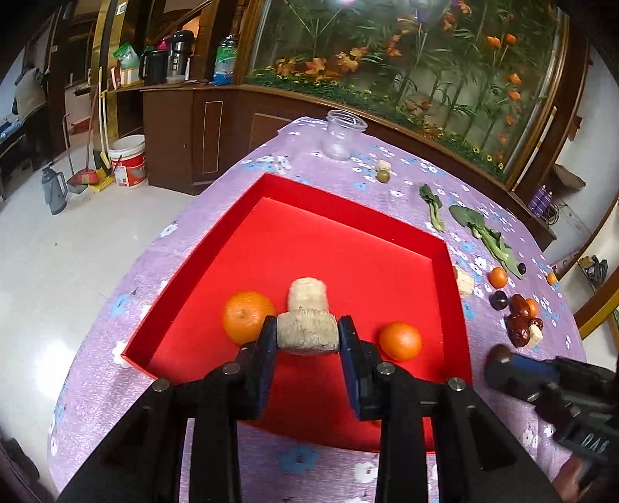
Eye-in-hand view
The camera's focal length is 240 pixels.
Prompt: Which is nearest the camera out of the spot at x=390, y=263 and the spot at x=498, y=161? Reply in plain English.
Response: It's the spot at x=390, y=263.

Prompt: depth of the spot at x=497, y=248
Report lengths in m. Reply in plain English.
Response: 0.342 m or so.

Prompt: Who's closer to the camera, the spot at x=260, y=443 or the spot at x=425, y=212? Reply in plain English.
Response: The spot at x=260, y=443 is nearer.

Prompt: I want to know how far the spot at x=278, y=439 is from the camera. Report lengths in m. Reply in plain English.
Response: Roughly 0.116 m.

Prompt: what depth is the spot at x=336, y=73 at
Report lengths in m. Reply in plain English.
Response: The spot at x=336, y=73 sits about 0.964 m away.

